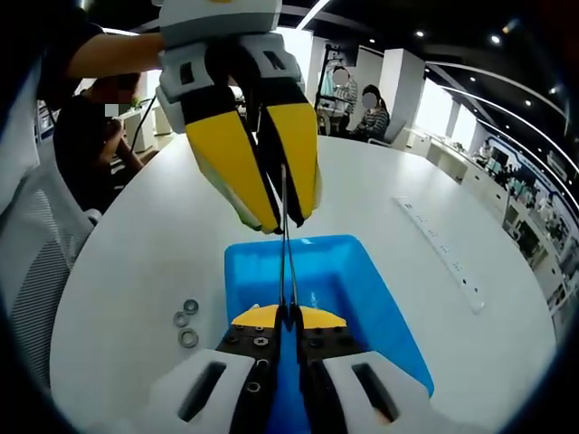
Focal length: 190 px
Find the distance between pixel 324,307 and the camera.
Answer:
Roughly 16.8 centimetres.
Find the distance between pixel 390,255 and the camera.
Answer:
Roughly 23.5 centimetres.
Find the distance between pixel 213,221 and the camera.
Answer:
Roughly 24.6 centimetres.
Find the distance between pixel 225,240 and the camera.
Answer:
Roughly 22.2 centimetres.
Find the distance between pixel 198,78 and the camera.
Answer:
Roughly 6.2 centimetres.
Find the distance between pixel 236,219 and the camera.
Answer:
Roughly 25.5 centimetres.
